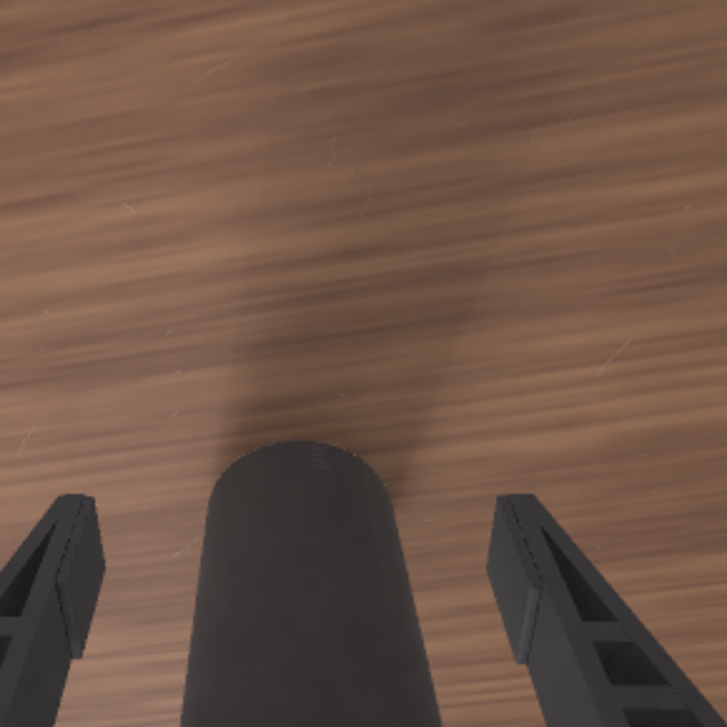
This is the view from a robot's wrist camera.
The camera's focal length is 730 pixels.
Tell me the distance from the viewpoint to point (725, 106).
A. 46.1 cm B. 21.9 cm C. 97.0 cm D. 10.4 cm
B

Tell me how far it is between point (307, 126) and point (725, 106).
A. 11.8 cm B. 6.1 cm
A

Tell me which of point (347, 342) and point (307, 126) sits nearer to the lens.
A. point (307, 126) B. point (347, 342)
A

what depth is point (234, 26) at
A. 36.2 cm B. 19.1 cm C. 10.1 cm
B

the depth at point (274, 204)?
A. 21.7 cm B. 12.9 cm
A

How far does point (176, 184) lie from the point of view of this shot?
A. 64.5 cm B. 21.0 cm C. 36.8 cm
B

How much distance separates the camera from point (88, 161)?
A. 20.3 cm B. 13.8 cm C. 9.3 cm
A

